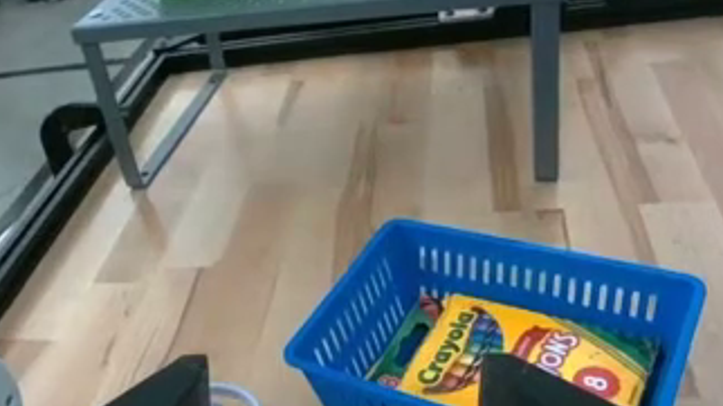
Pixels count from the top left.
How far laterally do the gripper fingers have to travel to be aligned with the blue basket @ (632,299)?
147 millimetres to the right
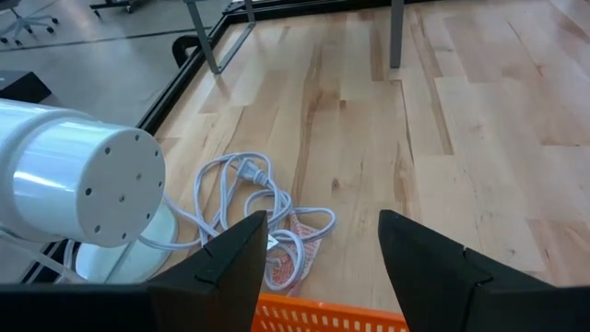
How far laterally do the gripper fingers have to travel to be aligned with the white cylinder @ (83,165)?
146 millimetres to the left
